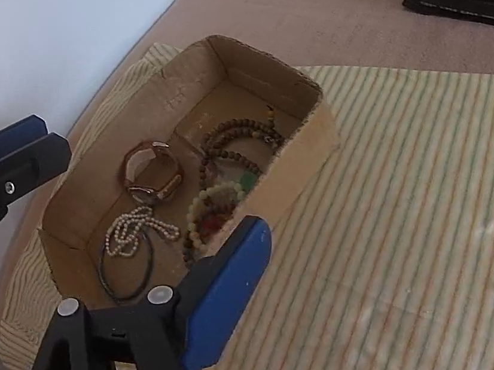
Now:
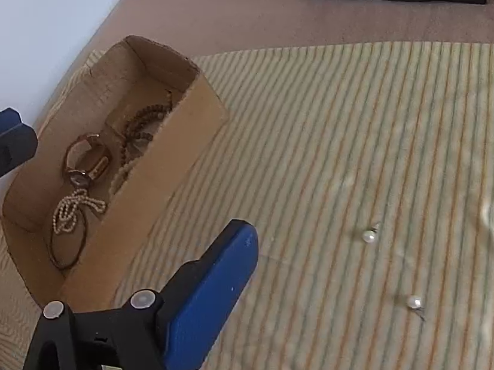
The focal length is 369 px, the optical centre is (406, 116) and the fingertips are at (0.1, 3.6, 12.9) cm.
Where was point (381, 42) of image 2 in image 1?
out of view
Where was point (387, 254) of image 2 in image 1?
out of view
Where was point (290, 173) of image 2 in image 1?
[425, 215]
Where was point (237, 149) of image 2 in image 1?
[356, 181]
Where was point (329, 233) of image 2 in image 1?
[474, 284]
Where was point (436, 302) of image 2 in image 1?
out of view
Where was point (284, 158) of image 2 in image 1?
[416, 198]
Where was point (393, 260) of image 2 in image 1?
out of view
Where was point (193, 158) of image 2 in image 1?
[299, 188]
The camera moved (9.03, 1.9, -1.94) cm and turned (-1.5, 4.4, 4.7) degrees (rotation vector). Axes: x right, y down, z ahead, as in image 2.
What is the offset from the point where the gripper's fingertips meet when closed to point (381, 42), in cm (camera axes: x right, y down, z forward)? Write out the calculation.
Same point in image 1: out of view, so can't triangulate
Estimated depth ≈ 36.5 cm
Right of the camera ≈ -2.5 cm
Down from the camera ≈ -7.5 cm
From the fingertips = (right, down, depth) - fingertips = (-2.5, -7.5, 36.5) - (0.1, 3.6, 12.9) = (-2.6, -11.1, 23.6) cm
Would the fingertips close on that exact spot? no
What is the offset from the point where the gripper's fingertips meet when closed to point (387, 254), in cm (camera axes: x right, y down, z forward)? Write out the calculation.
Same point in image 1: out of view, so can't triangulate
Estimated depth ≈ 23.8 cm
Right of the camera ≈ -1.3 cm
Down from the camera ≈ 9.3 cm
From the fingertips = (right, down, depth) - fingertips = (-1.3, 9.3, 23.8) - (0.1, 3.6, 12.9) = (-1.4, 5.7, 10.9) cm
Would the fingertips close on that exact spot? no
